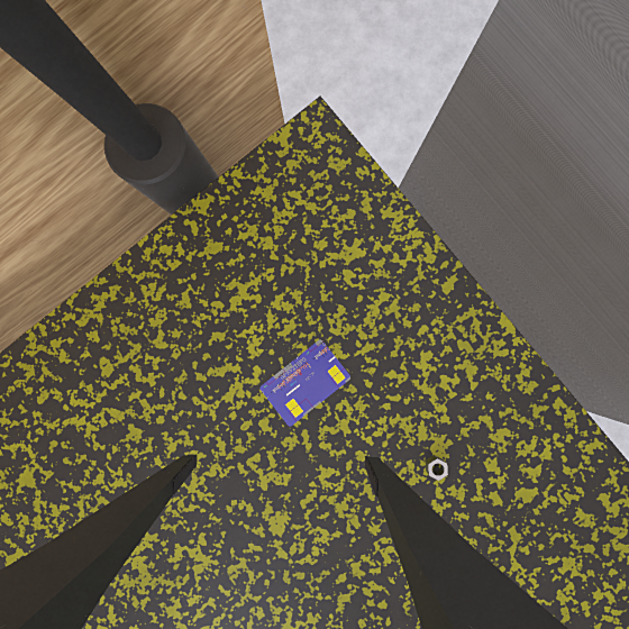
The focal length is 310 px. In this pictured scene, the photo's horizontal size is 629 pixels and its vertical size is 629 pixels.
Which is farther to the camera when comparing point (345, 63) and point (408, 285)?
point (345, 63)

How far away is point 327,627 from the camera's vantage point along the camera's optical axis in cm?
32.7

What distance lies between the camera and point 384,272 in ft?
1.11

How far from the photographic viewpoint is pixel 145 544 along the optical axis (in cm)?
33.6

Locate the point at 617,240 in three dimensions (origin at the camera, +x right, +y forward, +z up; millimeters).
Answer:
(546, 561, 133)

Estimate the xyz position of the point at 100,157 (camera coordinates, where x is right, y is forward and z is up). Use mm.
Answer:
(-254, 369, 186)

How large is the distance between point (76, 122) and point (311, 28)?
4.125 feet

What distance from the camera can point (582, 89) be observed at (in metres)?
0.45

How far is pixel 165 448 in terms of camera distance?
1.114ft

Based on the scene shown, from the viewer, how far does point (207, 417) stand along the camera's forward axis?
0.34 meters

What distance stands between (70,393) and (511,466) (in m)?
0.48

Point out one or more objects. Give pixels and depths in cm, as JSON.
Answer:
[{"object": "card", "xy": [304, 382], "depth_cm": 33.7}, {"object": "nut", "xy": [438, 473], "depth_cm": 32.5}]

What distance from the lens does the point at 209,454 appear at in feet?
1.11

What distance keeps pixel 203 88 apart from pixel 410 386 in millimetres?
433

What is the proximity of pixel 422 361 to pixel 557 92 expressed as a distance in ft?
1.62

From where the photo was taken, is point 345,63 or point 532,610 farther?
point 345,63

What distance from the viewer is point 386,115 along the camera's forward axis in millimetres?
1158

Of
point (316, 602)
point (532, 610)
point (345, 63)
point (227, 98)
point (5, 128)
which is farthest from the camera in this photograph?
point (345, 63)
